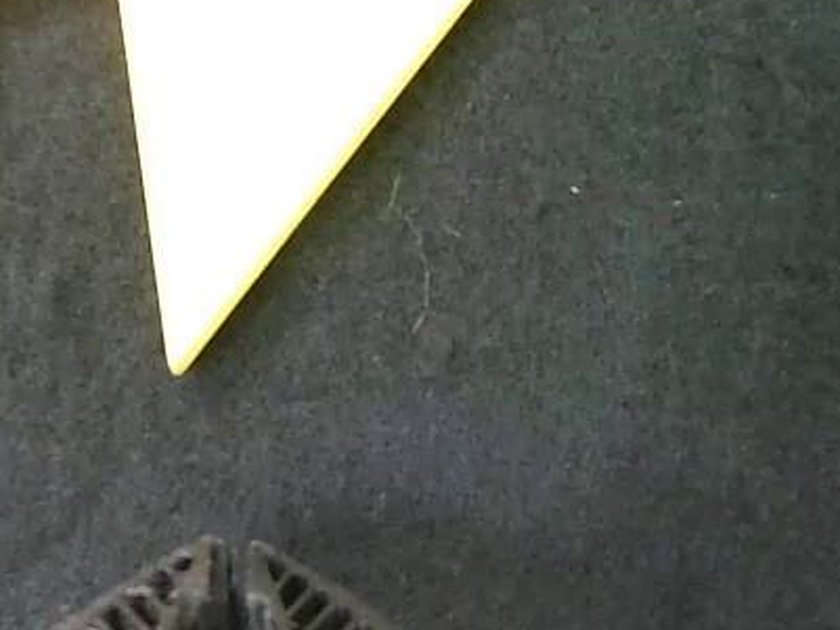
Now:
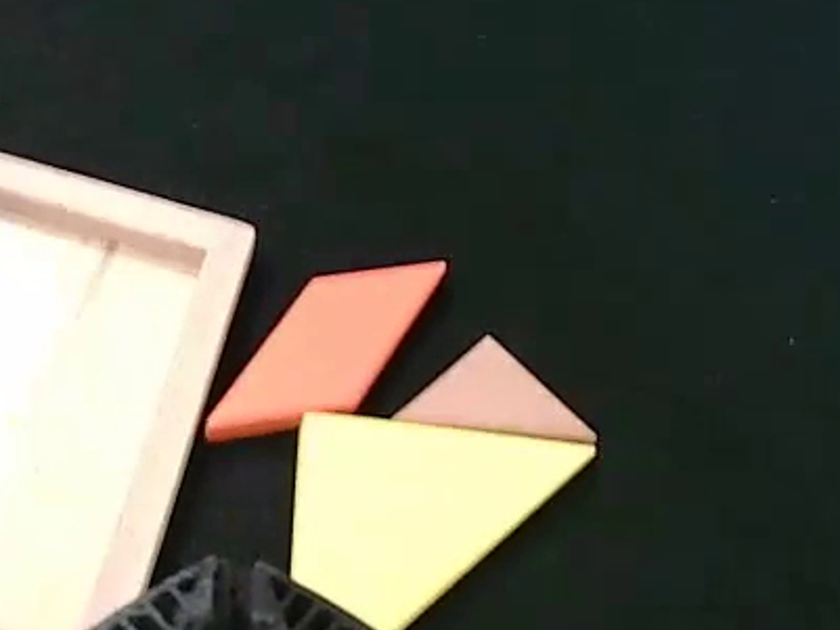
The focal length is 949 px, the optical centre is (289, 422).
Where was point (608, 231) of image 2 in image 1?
out of view
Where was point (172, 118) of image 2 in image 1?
out of view
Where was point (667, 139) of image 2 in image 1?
out of view
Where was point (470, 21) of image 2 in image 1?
out of view
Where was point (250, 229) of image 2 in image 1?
out of view
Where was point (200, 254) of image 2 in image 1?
out of view
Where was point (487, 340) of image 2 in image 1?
out of view
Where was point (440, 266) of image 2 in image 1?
out of view
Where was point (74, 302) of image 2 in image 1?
out of view
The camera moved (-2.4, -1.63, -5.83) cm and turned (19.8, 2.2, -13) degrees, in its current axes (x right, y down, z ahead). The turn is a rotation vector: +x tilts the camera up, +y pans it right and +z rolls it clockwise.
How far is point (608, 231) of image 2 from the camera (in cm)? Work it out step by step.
Same point in image 1: out of view, so can't triangulate
Estimated depth ≈ 24.7 cm
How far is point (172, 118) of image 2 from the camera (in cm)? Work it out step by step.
Same point in image 1: out of view, so can't triangulate
Estimated depth ≈ 24.7 cm
